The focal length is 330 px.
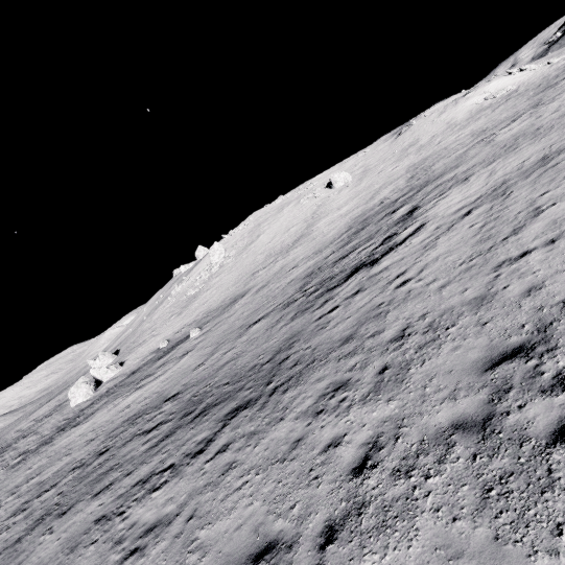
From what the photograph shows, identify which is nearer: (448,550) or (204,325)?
(448,550)

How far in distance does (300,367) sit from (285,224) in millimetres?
41342

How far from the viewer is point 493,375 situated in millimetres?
6482

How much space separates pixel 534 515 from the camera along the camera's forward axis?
425 cm

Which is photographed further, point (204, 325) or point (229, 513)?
point (204, 325)

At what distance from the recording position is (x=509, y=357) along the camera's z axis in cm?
664

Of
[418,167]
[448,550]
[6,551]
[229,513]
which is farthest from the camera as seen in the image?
[418,167]

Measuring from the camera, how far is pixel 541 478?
179 inches

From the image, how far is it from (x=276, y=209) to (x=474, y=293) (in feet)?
179

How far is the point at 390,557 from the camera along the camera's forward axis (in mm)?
4792

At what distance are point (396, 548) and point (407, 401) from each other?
2850 millimetres

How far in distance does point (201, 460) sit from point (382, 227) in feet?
61.0

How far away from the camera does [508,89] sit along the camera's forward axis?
42.6 metres

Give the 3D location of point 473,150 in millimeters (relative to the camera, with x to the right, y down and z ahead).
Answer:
(15688, -10882, 27488)

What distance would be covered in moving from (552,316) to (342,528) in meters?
5.67

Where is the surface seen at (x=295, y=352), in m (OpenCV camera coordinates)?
(0.47, 2.70, 13.19)

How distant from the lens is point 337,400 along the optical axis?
28.6 feet

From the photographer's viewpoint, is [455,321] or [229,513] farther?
[455,321]

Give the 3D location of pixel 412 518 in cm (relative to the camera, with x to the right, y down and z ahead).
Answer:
(186, 340, 507)

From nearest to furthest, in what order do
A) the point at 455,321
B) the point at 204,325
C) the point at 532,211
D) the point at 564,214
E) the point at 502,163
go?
the point at 455,321, the point at 564,214, the point at 532,211, the point at 502,163, the point at 204,325

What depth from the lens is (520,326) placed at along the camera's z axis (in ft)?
23.6

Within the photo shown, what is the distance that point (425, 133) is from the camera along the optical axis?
48.7 m

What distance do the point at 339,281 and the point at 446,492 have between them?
13406mm
